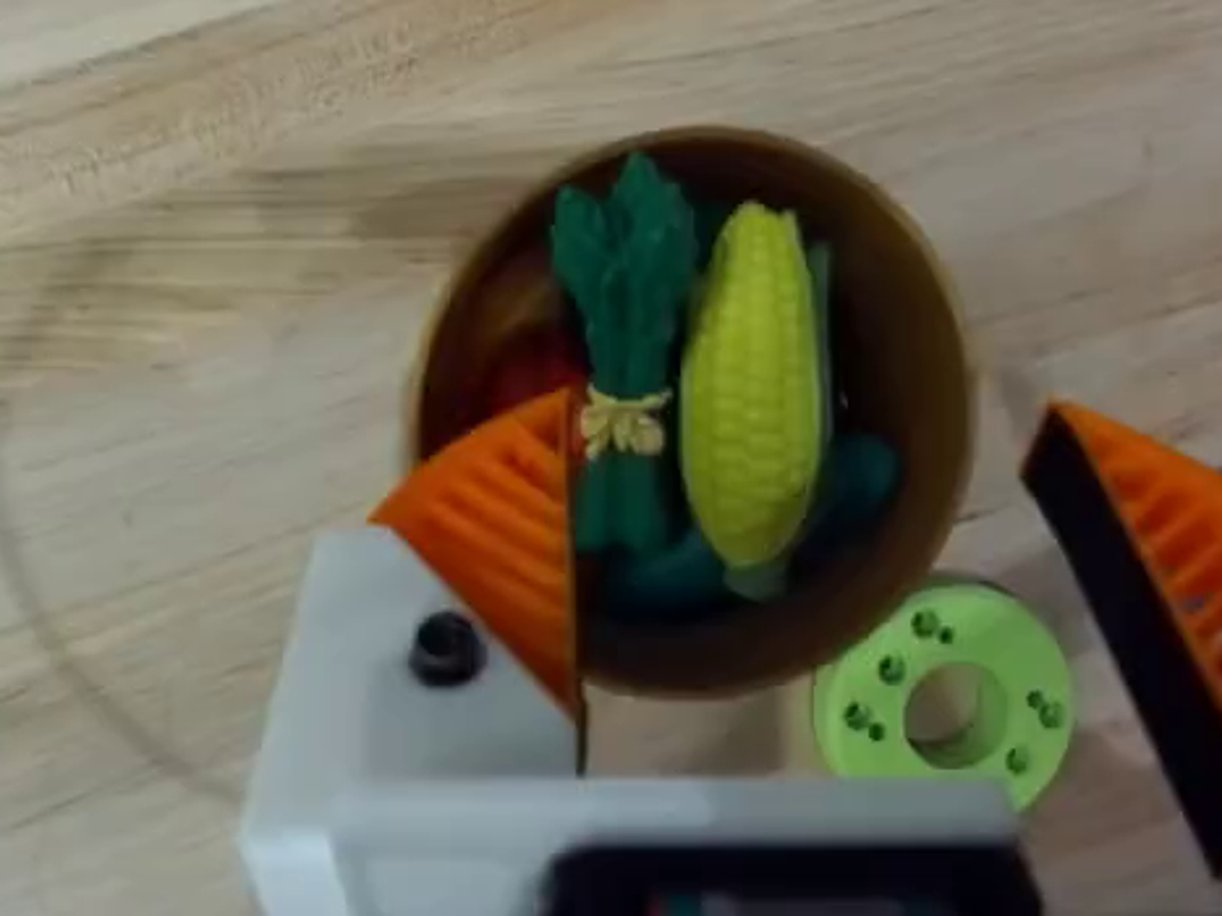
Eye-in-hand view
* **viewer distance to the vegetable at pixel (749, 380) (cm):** 24
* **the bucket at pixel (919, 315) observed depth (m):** 0.26
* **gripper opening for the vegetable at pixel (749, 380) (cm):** 4
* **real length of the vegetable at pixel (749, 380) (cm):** 11
